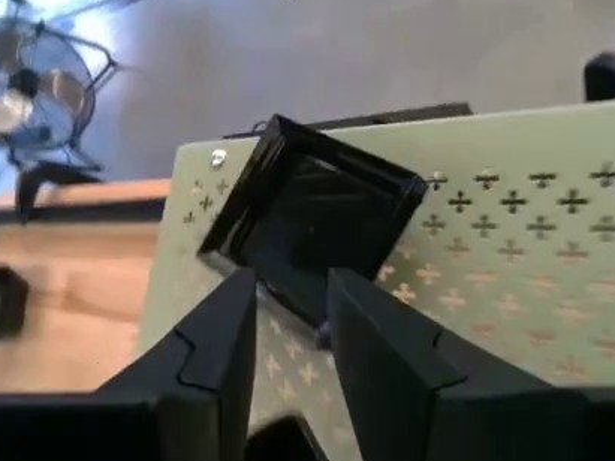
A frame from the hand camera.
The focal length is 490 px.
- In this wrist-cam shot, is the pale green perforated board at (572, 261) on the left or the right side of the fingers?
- Right.
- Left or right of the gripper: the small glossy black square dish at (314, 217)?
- Right.
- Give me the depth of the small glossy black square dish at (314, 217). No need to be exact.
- 17 cm.
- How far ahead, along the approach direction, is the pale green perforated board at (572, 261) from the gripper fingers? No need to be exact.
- 3 cm.
